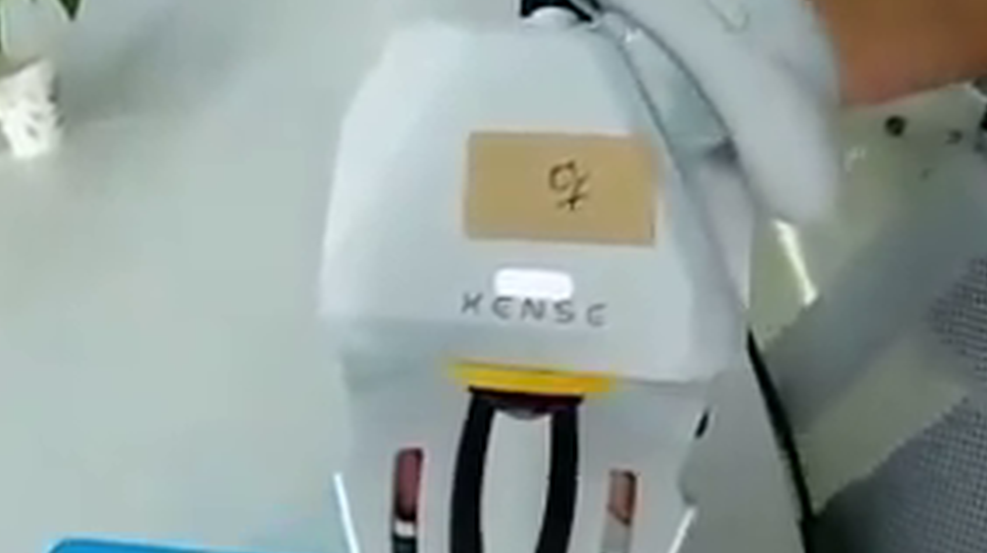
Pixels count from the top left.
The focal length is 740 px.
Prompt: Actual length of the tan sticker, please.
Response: 25 mm.

